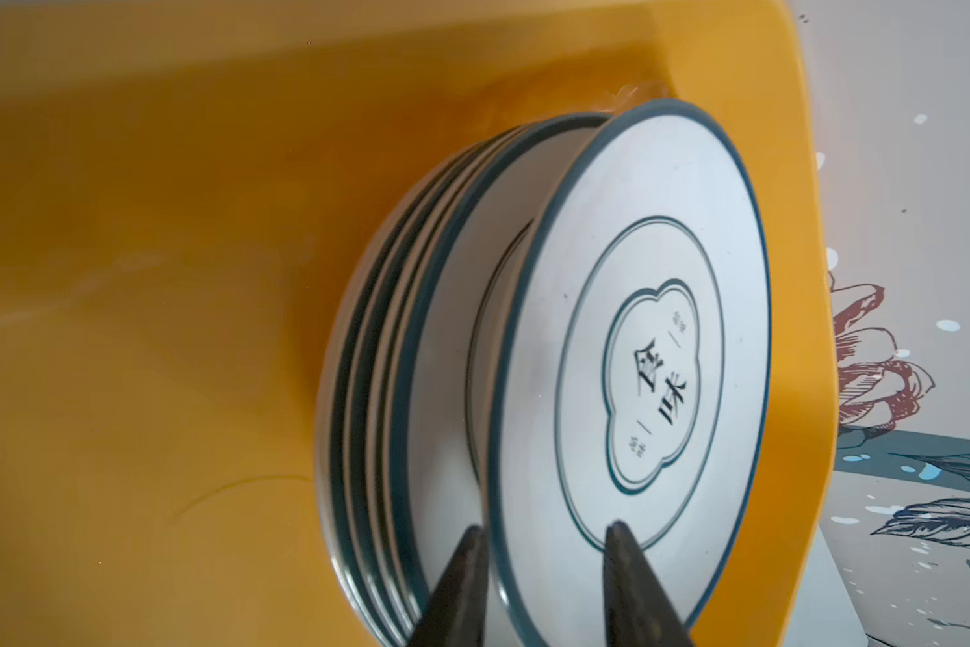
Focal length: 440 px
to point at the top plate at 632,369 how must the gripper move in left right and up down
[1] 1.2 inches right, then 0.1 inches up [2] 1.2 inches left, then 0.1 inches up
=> [1]
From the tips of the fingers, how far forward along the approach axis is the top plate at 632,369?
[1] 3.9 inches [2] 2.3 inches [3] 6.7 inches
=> [2]
